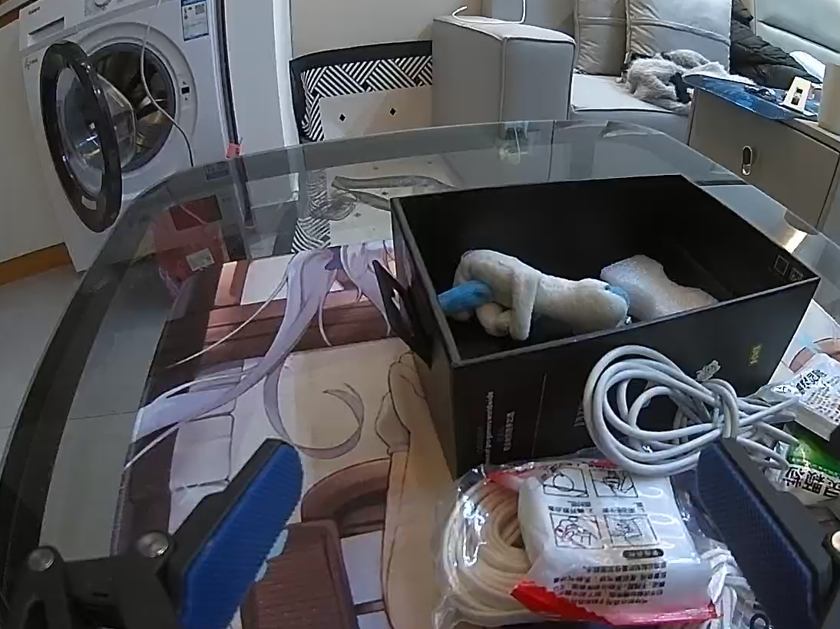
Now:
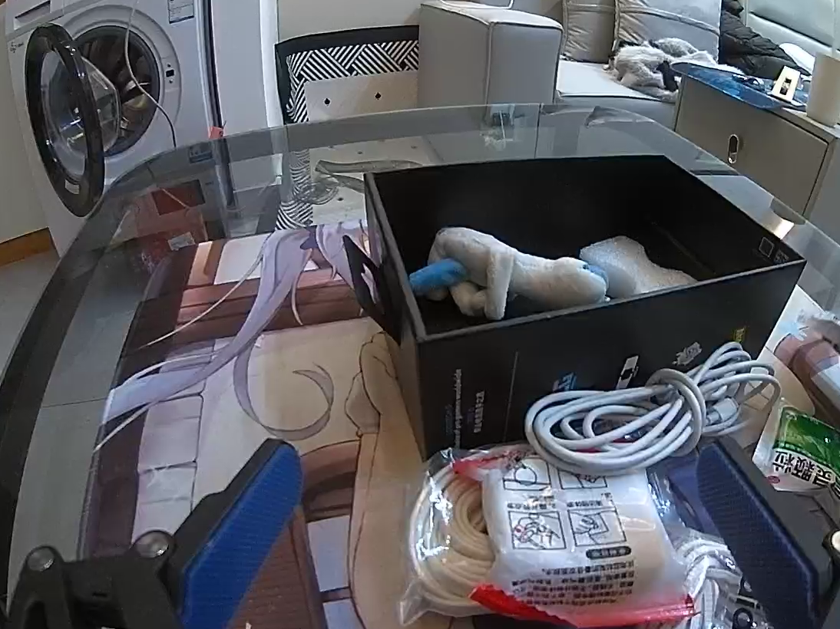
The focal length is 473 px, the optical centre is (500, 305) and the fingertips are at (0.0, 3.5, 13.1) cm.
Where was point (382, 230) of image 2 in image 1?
[411, 254]
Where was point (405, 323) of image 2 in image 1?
[438, 347]
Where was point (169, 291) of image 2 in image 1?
[195, 311]
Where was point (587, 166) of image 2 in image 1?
[606, 187]
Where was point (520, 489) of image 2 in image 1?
[559, 494]
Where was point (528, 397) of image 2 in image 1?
[556, 416]
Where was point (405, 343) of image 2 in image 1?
[437, 366]
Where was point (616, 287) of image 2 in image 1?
[637, 306]
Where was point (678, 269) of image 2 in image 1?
[696, 287]
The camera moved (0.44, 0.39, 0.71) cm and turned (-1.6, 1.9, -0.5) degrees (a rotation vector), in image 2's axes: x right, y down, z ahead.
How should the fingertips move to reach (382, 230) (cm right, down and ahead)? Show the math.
Match in image 1: (411, 254)
Lens distortion: too large to triangulate
Depth ≈ 17.3 cm
Right of the camera ≈ -4.5 cm
Down from the camera ≈ -2.8 cm
From the fingertips = (right, down, depth) - fingertips = (-4.5, -2.8, 17.3) - (0.0, 3.5, 13.1) = (-4.5, -6.3, 4.2) cm
Between the fingers? no
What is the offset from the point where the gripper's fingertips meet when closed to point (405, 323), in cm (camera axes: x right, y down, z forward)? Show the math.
Match in image 1: (438, 347)
Lens distortion: too large to triangulate
Depth ≈ 14.8 cm
Right of the camera = (x - centre x) × depth / focal length = (405 - 500) × 14.8 / 473 = -3.0 cm
Down from the camera = (y - centre y) × depth / focal length = (323 - 305) × 14.8 / 473 = 0.6 cm
From the fingertips = (right, down, depth) - fingertips = (-3.0, 0.6, 14.8) - (0.0, 3.5, 13.1) = (-3.0, -2.9, 1.7) cm
Between the fingers? no
